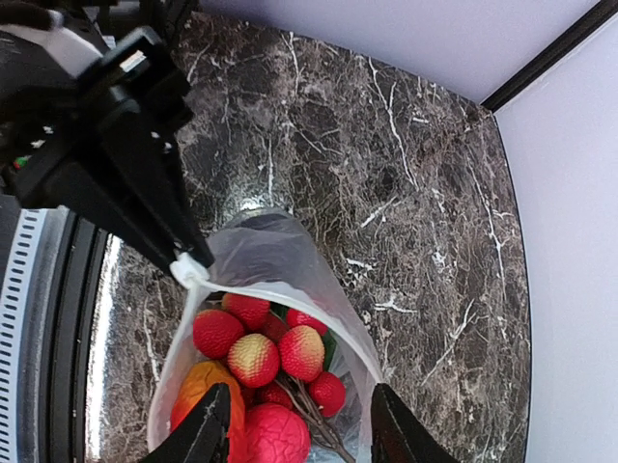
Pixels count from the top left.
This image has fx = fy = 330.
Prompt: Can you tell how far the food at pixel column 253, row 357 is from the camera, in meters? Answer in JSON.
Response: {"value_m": 0.200}

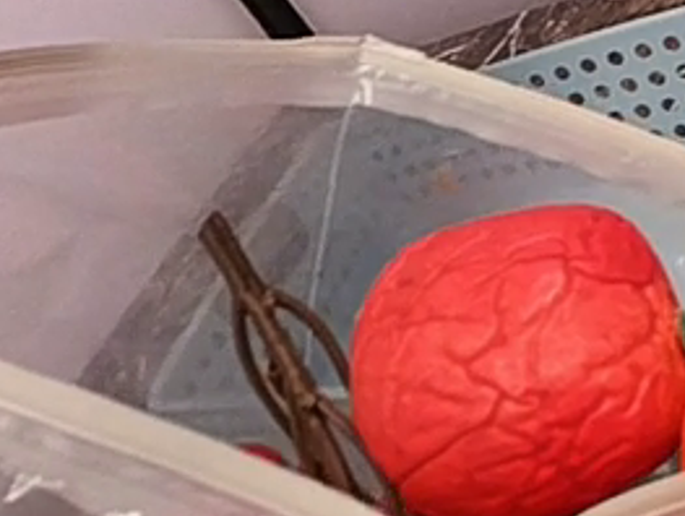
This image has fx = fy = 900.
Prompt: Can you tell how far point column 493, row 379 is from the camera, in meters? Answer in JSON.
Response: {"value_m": 0.146}

